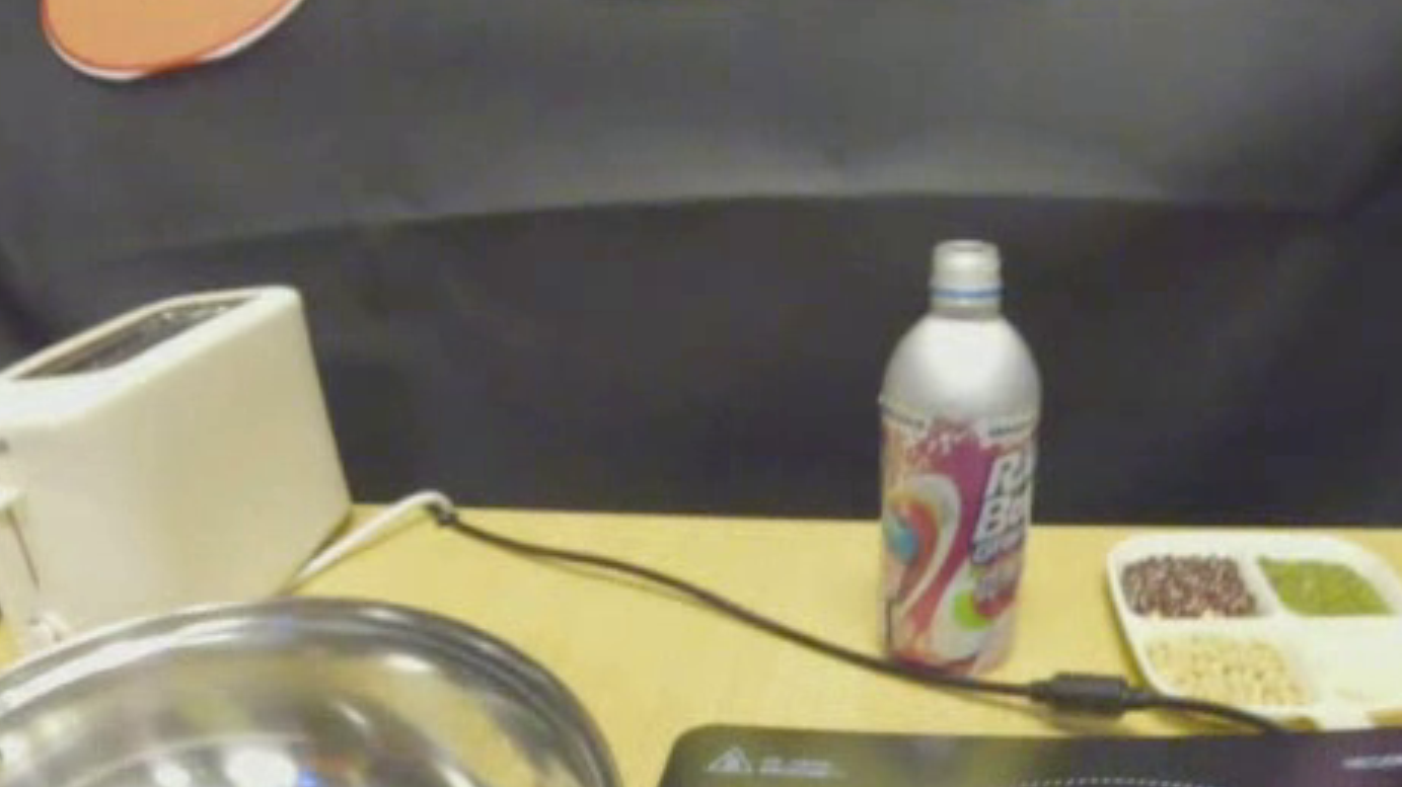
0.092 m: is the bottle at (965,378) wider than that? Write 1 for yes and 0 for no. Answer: 0
